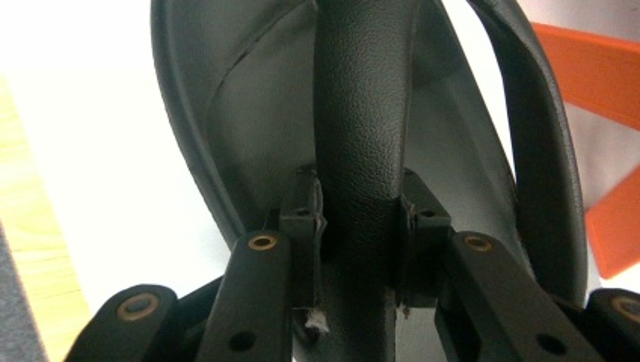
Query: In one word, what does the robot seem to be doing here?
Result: Grasping
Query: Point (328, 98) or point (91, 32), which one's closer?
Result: point (328, 98)
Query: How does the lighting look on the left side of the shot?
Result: Very bright and washed out
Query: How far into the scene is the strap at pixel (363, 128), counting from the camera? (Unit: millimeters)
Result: 81
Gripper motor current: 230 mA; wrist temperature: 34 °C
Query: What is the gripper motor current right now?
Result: The gripper motor current is 230 mA.
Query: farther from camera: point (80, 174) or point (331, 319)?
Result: point (80, 174)
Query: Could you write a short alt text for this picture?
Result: A dark gripper closes around a thick black leathery strap or handle, with orange pieces off to the right.
